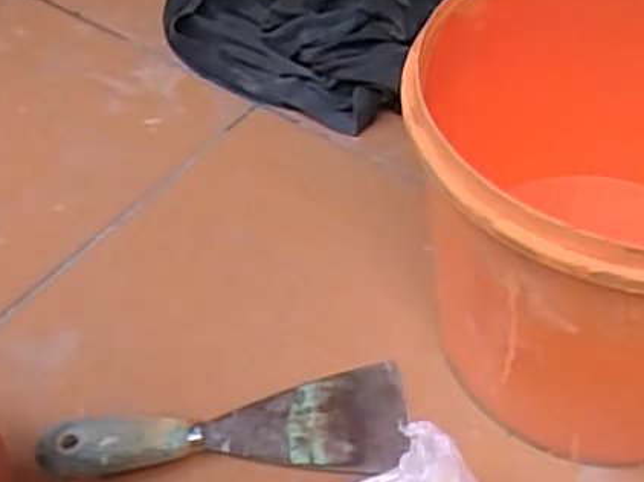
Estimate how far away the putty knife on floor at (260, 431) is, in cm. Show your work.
Endpoints: (46, 471), (407, 406)
True size ~ 20.6 cm
Size in the image = sqrt((407 - 46)**2 + (471 - 406)**2) = 367 px
Focal length ~ 850 px
Depth = focal length * true size / size in the image = 850 * 20.6 / 367 = 47.7 cm
